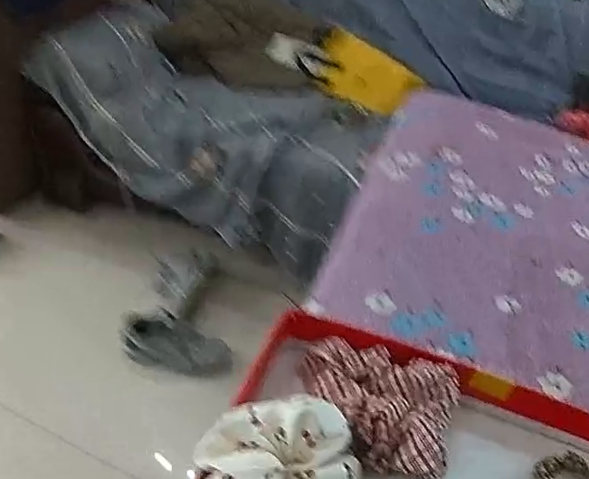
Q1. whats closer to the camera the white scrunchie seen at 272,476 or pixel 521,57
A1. the white scrunchie seen at 272,476

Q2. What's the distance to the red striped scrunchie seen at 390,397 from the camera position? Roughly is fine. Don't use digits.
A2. two hundred sixty-five millimetres

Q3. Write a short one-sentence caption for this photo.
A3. Hair scrunchies sit in a red-rimmed tray next to a flowery purple cloth.

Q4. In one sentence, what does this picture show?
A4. A slightly blurry indoor view shows fabric scrunchies in a red-edged tray beside a purple floral cloth, with a grey cloth-draped piece of furniture and grey shoes on a pale shiny floor behind.

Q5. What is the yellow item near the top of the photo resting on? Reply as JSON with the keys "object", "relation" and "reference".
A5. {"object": "yellow item", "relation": "on", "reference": "grey-blue cloth"}

